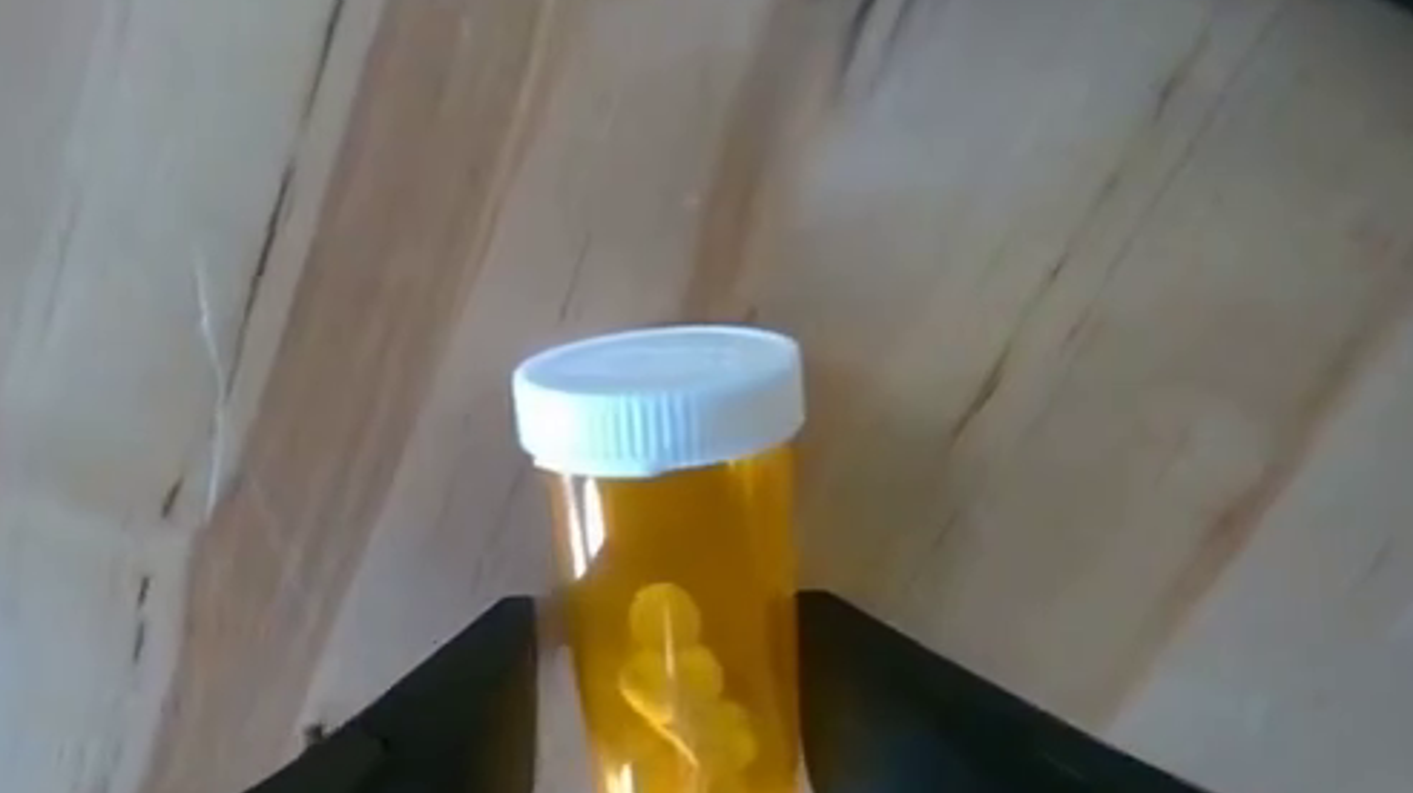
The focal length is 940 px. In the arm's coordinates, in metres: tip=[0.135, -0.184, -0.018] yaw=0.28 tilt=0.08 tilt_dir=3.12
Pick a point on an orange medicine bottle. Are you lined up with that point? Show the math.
Orange medicine bottle: at (673, 659)
Where the gripper would land: (681, 630)
Gap right in the image ≈ -0.001 m
Gap up in the image ≈ 0.007 m (as if seen from straight overhead; perspective puts the point's pixel below the landing spot)
Image right, in the arm's axes = (cos(yaw), sin(yaw)) = (cos(0.28), sin(0.28)) = (0.961, 0.276)
Image up, in the arm's axes = (-sin(yaw), cos(yaw)) = (-0.276, 0.961)
Move = gap right × image right + gap up × image up = -0.001 × (0.961, 0.276) + 0.007 × (-0.276, 0.961) = (-0.003, 0.006) m
New position = tip + move = (0.135, -0.184) + (-0.003, 0.006) = (0.132, -0.178) m
Distance to move = √((-0.003)² + 0.006²) = 0.007 m
Lined up (within 0.02 m)? 0.007 < 0.02, so yes
